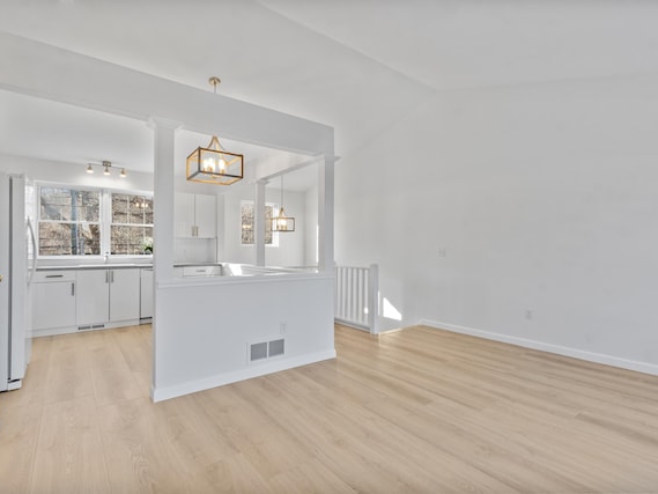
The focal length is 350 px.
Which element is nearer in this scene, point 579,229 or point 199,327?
point 199,327

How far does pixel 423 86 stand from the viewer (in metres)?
4.64

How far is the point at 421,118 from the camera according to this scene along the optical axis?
523 cm

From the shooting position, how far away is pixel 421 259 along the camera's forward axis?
5296 mm

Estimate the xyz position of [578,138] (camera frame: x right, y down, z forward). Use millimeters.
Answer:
(2618, -1137, 3584)

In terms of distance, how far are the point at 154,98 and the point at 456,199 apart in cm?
376

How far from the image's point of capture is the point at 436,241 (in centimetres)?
508

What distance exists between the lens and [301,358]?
3559mm

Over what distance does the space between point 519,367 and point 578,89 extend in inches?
115

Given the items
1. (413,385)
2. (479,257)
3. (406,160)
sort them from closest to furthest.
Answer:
(413,385)
(479,257)
(406,160)

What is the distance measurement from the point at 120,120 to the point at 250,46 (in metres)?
1.88

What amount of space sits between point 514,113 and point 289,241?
5.23 meters

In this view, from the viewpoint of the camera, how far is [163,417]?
8.23ft

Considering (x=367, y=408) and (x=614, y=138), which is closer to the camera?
(x=367, y=408)

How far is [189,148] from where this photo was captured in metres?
5.28

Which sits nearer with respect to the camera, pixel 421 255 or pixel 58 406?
pixel 58 406

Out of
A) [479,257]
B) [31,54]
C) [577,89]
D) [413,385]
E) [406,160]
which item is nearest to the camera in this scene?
[31,54]

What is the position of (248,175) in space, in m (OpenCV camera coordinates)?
(-1.29, -1.15, 5.73)

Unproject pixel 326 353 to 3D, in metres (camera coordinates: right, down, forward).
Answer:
(-0.02, 1.13, 3.73)

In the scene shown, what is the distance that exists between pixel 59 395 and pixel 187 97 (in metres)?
2.59

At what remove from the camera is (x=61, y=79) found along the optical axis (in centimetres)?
243

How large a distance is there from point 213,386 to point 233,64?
295 centimetres

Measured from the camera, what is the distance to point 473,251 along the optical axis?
15.2ft
